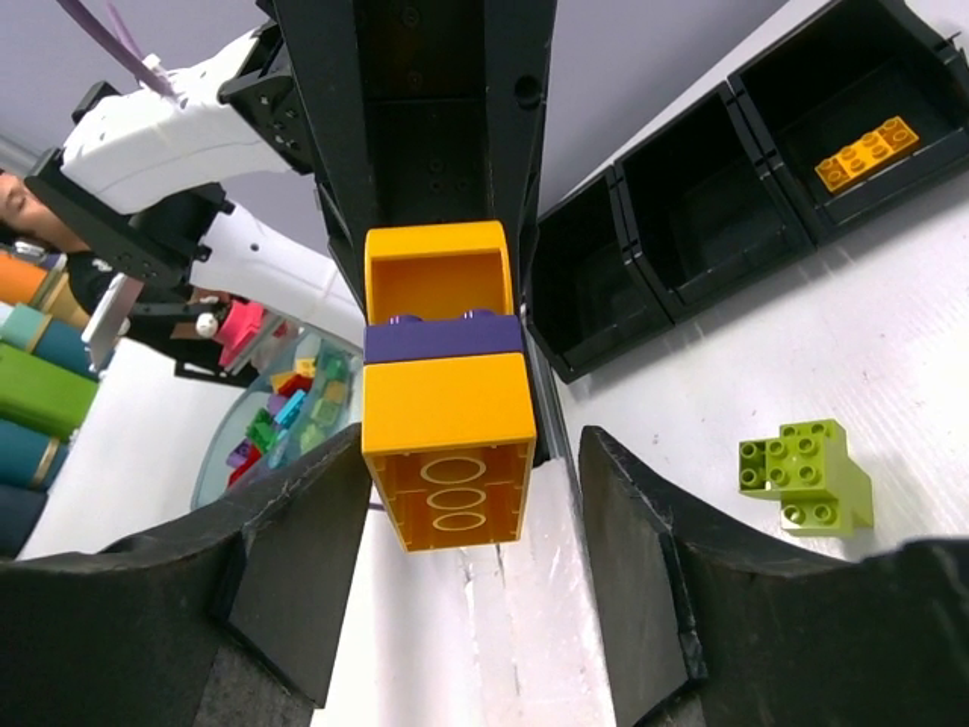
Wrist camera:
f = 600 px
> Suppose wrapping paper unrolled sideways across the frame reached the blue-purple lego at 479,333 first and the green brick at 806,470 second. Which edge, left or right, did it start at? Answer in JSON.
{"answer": "left"}
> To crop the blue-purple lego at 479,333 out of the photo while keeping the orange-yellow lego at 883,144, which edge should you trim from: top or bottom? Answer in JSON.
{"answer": "bottom"}
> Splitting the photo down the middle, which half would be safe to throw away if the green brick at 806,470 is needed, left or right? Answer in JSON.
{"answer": "left"}
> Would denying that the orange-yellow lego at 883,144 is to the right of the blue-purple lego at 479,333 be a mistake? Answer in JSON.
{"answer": "yes"}
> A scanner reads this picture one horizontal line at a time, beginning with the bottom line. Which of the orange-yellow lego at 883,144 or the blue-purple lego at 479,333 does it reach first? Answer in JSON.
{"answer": "the blue-purple lego"}
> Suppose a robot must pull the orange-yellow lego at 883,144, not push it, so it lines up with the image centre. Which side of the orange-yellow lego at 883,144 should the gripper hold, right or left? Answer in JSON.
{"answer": "left"}
